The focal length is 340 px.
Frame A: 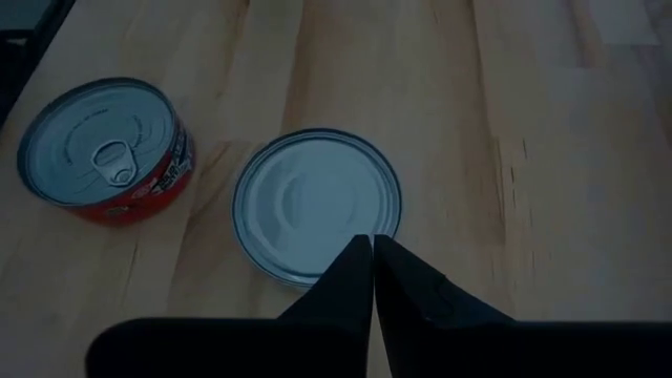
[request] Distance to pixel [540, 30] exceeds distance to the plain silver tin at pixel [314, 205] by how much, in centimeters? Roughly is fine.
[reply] 9
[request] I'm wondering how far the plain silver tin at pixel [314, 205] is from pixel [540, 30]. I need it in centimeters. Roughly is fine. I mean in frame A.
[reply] 23
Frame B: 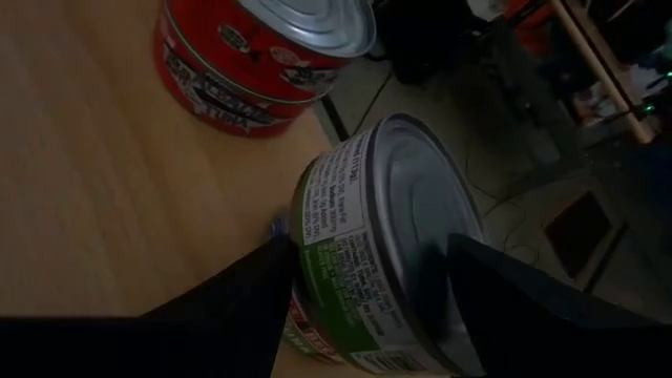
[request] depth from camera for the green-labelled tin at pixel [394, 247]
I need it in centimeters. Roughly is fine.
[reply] 9
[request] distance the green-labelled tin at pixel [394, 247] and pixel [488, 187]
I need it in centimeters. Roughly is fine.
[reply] 238
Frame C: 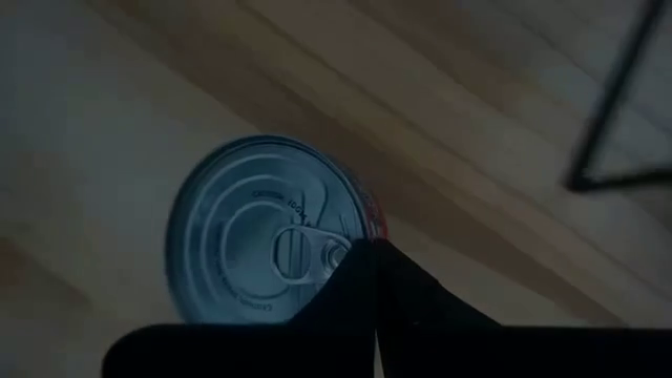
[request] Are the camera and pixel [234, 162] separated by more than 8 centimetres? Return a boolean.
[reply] True
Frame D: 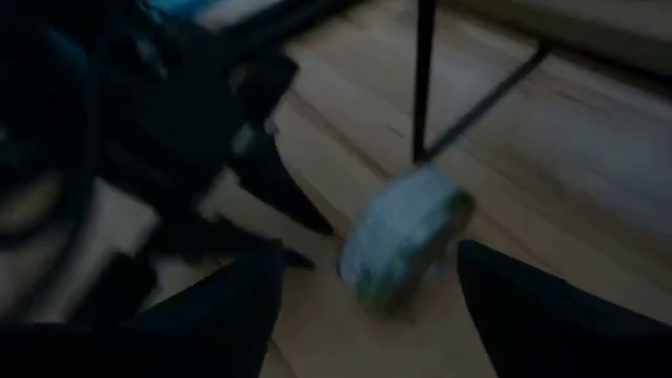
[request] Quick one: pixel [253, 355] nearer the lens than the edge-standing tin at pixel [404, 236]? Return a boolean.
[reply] True
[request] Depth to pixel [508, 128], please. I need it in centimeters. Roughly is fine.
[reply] 29
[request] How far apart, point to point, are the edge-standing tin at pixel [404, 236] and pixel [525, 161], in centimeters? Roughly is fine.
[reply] 16
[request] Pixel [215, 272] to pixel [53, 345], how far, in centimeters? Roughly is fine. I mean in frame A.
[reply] 9
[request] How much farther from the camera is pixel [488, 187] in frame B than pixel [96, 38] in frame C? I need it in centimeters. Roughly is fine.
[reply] 208
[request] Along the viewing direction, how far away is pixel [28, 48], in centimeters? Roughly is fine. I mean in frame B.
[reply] 13
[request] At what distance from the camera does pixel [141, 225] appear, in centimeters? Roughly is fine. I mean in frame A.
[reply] 20
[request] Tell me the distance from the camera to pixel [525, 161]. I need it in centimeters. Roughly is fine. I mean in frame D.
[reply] 27
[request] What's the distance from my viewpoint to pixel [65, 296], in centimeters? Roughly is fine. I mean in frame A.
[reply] 18
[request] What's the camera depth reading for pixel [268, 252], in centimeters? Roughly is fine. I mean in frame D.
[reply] 9
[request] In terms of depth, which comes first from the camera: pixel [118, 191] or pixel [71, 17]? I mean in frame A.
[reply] pixel [118, 191]
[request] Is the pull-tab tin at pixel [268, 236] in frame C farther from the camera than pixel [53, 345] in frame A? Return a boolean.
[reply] False
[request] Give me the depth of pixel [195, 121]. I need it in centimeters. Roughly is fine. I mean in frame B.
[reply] 16
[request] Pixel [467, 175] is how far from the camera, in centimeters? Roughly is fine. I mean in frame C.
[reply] 19
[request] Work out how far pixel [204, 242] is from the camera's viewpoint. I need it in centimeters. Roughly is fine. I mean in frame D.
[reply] 18
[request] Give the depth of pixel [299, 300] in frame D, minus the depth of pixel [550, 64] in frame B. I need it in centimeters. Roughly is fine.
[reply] -220
